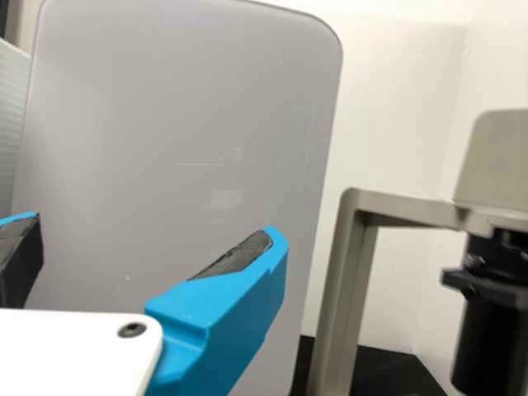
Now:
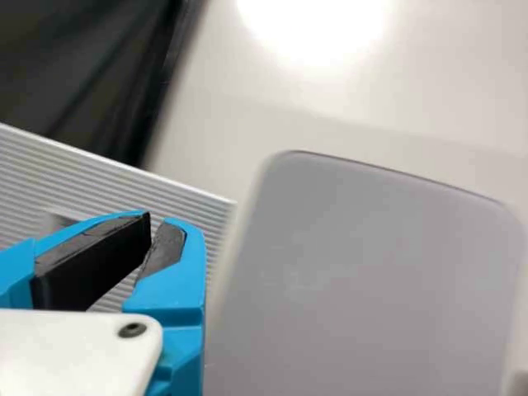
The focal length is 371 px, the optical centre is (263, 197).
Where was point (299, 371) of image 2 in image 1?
[121, 237]
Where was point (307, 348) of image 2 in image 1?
[125, 212]
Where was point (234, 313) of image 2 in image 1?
[38, 189]
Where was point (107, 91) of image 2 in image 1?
out of view
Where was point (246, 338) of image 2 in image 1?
[56, 214]
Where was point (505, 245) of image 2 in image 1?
[314, 70]
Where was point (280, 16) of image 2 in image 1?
out of view
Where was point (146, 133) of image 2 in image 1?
out of view
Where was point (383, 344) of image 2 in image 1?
[202, 193]
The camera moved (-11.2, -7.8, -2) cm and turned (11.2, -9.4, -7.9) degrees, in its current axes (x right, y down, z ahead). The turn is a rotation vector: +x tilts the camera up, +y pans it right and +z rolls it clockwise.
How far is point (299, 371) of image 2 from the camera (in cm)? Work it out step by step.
Match in image 1: (121, 237)
Lens distortion: small
With the camera's turn undone = (121, 237) rotated by (-11.2, 9.4, 7.9) degrees = (175, 293)
Shift in x = 175 − 299 = -124 px
Pixels from centre = 175 − 263 = -88 px
Depth = (focal length × move right − pixels from centre × move ahead) / shift = (371 × (-11.2) − (-88) × (-2)) / (-124) = (-4155.2 − 176) / (-124) = -4331.2 / (-124) = 34.9 cm
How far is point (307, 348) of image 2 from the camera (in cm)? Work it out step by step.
Match in image 1: (125, 212)
Lens distortion: small
With the camera's turn undone = (125, 212) rotated by (-11.2, 9.4, 7.9) degrees = (183, 269)
Shift in x = 183 − 307 = -124 px
Pixels from centre = 183 − 263 = -80 px
Depth = (focal length × move right − pixels from centre × move ahead) / shift = (371 × (-11.2) − (-80) × (-2)) / (-124) = (-4155.2 − 160) / (-124) = -4315.2 / (-124) = 34.8 cm
